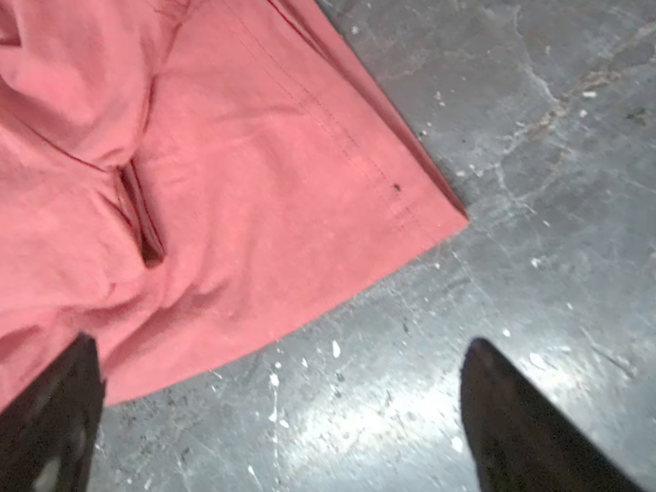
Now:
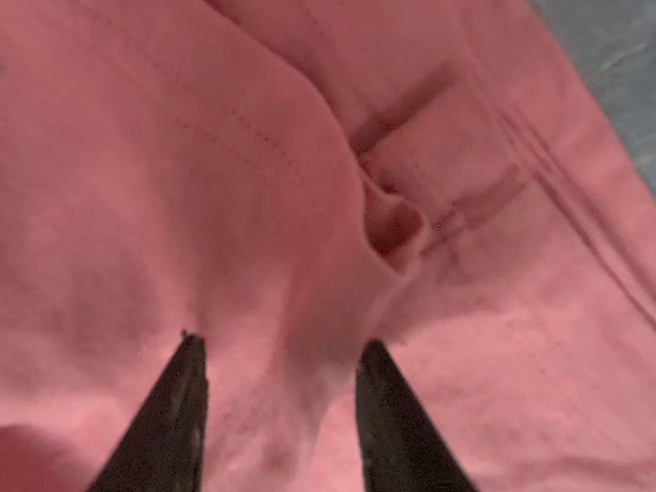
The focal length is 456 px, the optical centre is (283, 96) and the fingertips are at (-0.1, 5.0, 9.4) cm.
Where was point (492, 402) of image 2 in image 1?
[233, 75]
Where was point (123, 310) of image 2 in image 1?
[87, 36]
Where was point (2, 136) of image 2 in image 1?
out of view
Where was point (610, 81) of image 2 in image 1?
out of view
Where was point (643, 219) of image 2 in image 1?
out of view
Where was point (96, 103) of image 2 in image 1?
out of view
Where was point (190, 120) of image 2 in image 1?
out of view
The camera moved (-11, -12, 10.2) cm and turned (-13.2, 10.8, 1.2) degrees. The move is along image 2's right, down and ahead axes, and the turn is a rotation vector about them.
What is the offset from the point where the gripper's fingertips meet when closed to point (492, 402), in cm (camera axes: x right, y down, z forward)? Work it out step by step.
Match in image 1: (233, 75)
Lens distortion: small
Without the rotation = (233, 75) rotated by (13.2, -10.8, -1.2) degrees = (137, -35)
Shift in y = -35 − 402 = -437 px
Pixels from centre = -35 − 96 = -131 px
Depth = (focal length × move down − pixels from centre × move ahead) / shift = (456 × (-12) − (-131) × 10.2) / (-437) = (-5472 − (-1336.2)) / (-437) = -4135.8 / (-437) = 9.5 cm
Right of the camera ≈ 4.4 cm
Down from the camera ≈ 5.9 cm
Offset = (right, down, depth) − fingertips = (4.4, 5.9, 9.5) − (-0.1, 5.0, 9.4) = (4.5, 0.9, 0.1) cm
Would closing now pinch that exact spot? maybe
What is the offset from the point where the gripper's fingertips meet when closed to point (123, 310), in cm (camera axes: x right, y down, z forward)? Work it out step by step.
Match in image 1: (87, 36)
Lens distortion: small
Without the rotation = (87, 36) rotated by (13.2, -10.8, -1.2) degrees = (-45, -84)
Shift in y = -84 − 310 = -394 px
Pixels from centre = -84 − 96 = -180 px
Depth = (focal length × move down − pixels from centre × move ahead) / shift = (456 × (-12) − (-180) × 10.2) / (-394) = (-5472 − (-1836)) / (-394) = -3636 / (-394) = 9.2 cm
Right of the camera ≈ -3.2 cm
Down from the camera ≈ 4.0 cm
Offset = (right, down, depth) − fingertips = (-3.2, 4.0, 9.2) − (-0.1, 5.0, 9.4) = (-3.1, -1.0, -0.2) cm
Would closing now pinch that exact spot? maybe
